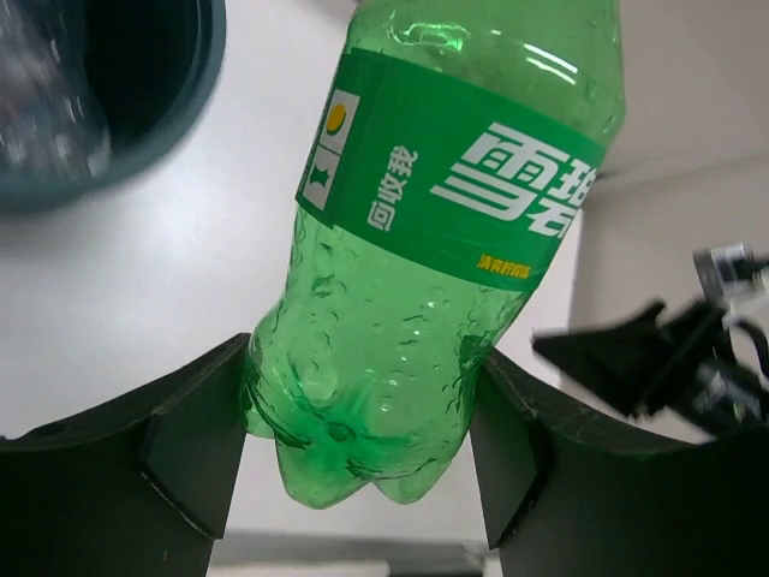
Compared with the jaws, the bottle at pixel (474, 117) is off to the right.
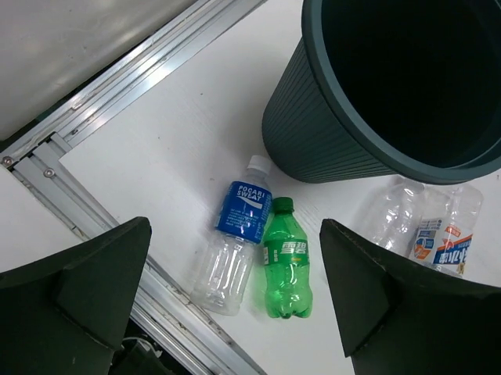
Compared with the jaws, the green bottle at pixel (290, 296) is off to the right.
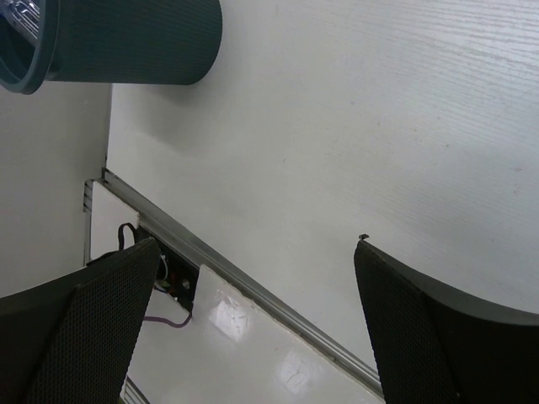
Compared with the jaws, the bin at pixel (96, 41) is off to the left.
